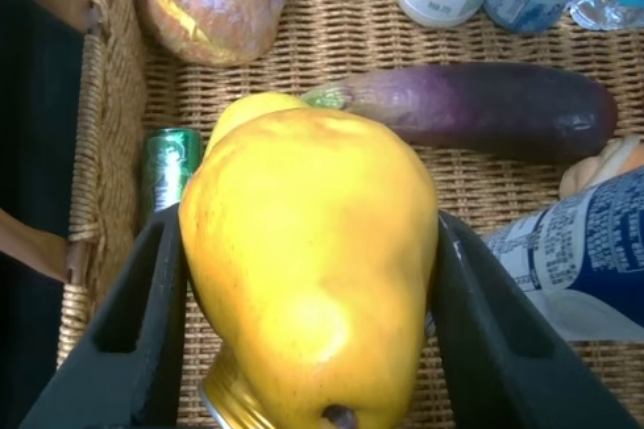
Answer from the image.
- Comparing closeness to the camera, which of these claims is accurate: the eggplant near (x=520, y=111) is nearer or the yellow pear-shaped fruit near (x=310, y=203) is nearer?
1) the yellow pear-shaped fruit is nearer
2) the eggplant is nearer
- 1) the yellow pear-shaped fruit is nearer
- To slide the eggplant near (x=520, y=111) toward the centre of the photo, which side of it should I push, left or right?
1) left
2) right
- 2) right
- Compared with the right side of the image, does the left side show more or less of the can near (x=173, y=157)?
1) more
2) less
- 1) more
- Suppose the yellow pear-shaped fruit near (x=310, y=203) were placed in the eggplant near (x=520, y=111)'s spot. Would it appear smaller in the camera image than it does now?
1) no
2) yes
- 2) yes
